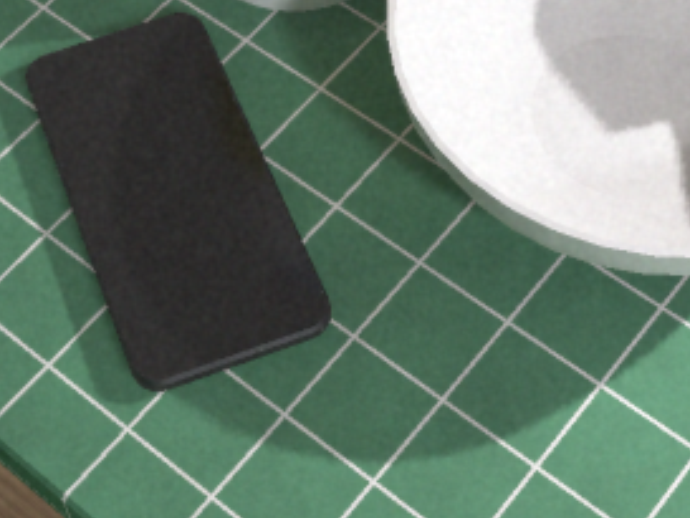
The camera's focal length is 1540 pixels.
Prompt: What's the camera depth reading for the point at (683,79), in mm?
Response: The point at (683,79) appears at a camera distance of 629 mm.

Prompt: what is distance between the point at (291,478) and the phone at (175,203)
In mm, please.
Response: Measured point to point, the point at (291,478) and the phone at (175,203) are 118 mm apart.

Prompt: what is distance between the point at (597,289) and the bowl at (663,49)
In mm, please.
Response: A straight line from the point at (597,289) to the bowl at (663,49) would be 114 mm long.

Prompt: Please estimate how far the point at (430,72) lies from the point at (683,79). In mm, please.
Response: A straight line from the point at (430,72) to the point at (683,79) would be 105 mm long.

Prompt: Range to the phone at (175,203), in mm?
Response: In this image, the depth of the phone at (175,203) is roughly 594 mm.

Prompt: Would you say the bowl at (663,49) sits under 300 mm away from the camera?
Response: No

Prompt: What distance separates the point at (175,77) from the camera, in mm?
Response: From where the picture was taken, the point at (175,77) is about 624 mm away.

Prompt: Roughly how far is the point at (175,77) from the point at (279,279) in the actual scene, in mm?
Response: The actual distance between the point at (175,77) and the point at (279,279) is close to 104 mm.

